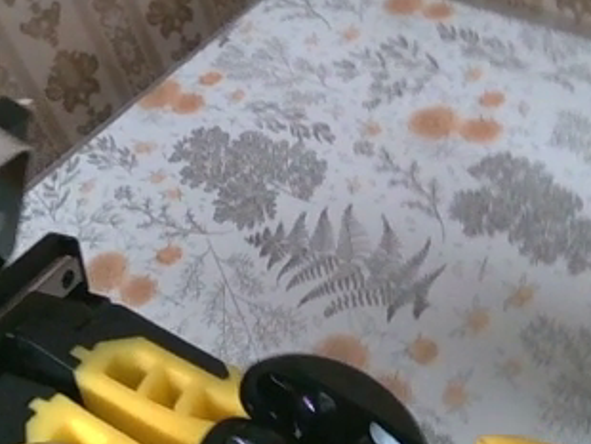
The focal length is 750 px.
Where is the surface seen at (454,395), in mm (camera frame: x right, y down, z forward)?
(101, 111, 486)

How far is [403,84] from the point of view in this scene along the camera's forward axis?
0.685m

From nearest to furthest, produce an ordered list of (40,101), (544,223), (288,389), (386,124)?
(288,389) < (544,223) < (386,124) < (40,101)

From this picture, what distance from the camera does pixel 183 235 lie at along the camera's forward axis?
24.43 inches

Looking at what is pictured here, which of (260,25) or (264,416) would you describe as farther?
(260,25)

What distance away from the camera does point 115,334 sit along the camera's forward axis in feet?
0.631

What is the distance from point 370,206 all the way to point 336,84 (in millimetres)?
159

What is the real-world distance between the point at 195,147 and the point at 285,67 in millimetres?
128

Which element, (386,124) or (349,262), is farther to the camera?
(386,124)

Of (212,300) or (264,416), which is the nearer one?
(264,416)

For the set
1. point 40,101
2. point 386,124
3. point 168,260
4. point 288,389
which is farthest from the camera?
point 40,101

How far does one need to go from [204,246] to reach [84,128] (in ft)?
0.935

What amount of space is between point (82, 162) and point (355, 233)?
0.942 ft

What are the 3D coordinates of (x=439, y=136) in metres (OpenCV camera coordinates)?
(0.121, -0.073, 0.635)

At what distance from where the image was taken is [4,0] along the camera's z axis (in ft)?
2.223

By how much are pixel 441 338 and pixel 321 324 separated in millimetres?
85

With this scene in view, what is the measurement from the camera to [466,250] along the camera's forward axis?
55.4 cm

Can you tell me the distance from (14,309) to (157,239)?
0.434 metres

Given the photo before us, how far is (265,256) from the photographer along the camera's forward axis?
23.20 inches

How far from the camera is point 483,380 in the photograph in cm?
48.8

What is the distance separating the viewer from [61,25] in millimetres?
734

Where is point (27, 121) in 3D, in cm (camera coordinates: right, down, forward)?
(-6.4, -2.4, 17.3)

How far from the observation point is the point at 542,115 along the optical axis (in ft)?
2.052
